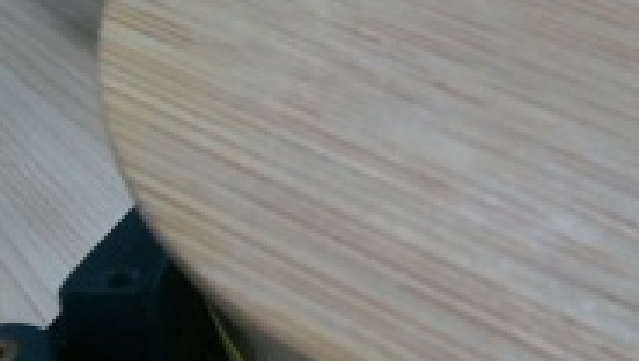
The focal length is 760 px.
Which object has the greater depth, the point at (36,341) or the point at (276,98)?

point at (36,341)

How far off is the point at (67,241) from whoever took this picture? In metres, please. Digits only.

0.235

depth from camera for the point at (633,19)
In metres, please. Digits only.

0.044

Camera-to-point at (161,275) range? In metres, please. Digits only.

0.073

At what distance from the camera does the point at (456,64) appear? In metres, please. Digits only.

0.043

I'd like the distance from the camera to the point at (623,64). In metres, please. Digits only.

0.042

